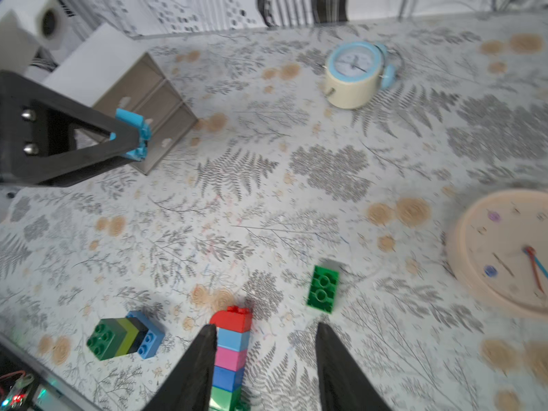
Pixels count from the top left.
> To set a cup down as far from the blue base brick seen at (153, 340) as possible, which side of the image should it go on, right or left?
A. left
B. right
B. right
> If the blue base brick seen at (153, 340) slid a bit rightward in the camera's view, would the room between it and the gripper become larger or smaller?
A. smaller
B. larger
A. smaller
> Suppose the light blue brick seen at (233, 340) stays put and the gripper edges right from the camera's view. Does the gap between them shrink?
A. no
B. yes
A. no
